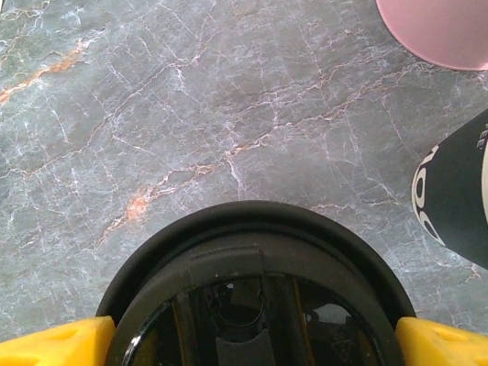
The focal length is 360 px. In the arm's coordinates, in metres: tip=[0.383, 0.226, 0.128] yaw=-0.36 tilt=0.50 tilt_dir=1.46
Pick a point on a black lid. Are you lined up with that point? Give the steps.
Black lid: pixel (254, 318)
Going straight down, the gripper lands at: (256, 335)
Error right in the picture ~ 0.001 m
Error up in the picture ~ 0.007 m
Picture right, in the arm's axes = (cos(yaw), sin(yaw)) = (cos(-0.36), sin(-0.36)) = (0.936, -0.352)
Picture up, in the arm's axes = (-sin(yaw), cos(yaw)) = (0.352, 0.936)
Move = error right * picture right + error up * picture up = 0.001 * (0.936, -0.352) + 0.007 * (0.352, 0.936) = (0.003, 0.006) m
Goal = tip + move = (0.383, 0.226) + (0.003, 0.006) = (0.386, 0.232) m
Distance to move = sqrt(0.003**2 + 0.006**2) = 0.007 m
Lined up (within 0.02 m)? 0.007 < 0.02, so yes
